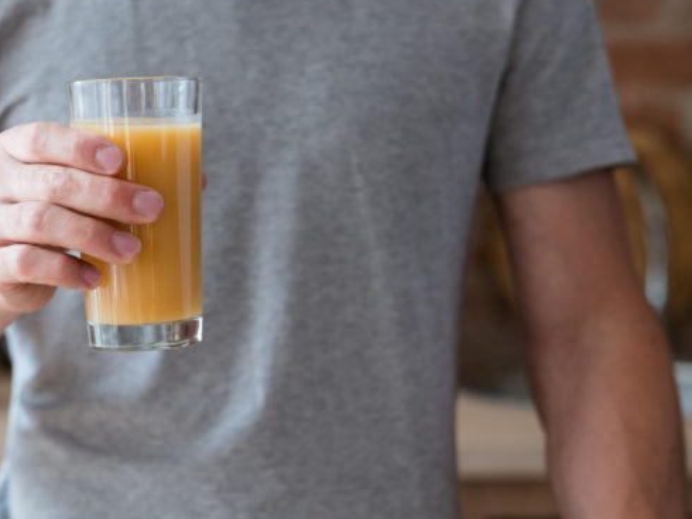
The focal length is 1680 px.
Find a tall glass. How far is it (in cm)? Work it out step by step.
Pixel: (167, 240)
Endpoints: (144, 79), (153, 347)
Span in the image = sqrt((153 - 144)^2 + (347 - 79)^2) = 268 px
Physical span: about 13.8 cm
Depth = focal length * physical span / span in the image = 1680 * 13.8 / 268 = 86.5 cm
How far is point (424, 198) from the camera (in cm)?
102.8
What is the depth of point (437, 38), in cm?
102.7
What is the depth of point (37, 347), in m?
1.03
